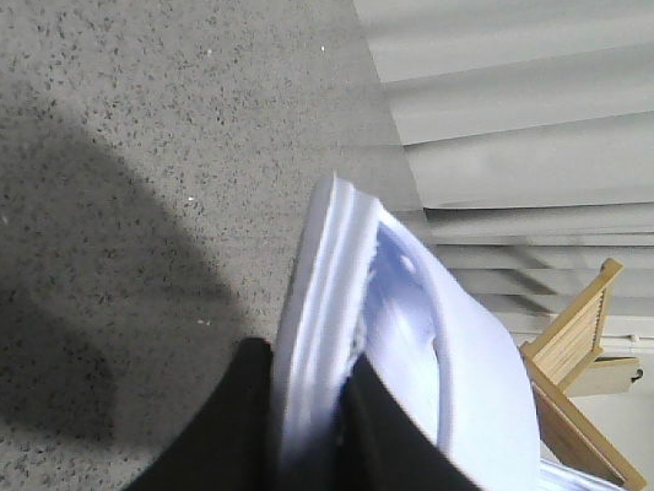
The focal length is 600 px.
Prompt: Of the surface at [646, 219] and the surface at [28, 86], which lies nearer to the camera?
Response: the surface at [28, 86]

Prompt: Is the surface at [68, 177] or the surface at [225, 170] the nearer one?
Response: the surface at [68, 177]

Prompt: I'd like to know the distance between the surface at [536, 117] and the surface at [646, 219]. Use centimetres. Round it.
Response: about 34 centimetres

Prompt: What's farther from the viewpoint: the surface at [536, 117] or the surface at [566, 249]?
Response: the surface at [566, 249]

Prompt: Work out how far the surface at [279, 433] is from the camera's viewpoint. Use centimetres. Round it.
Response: about 9 centimetres

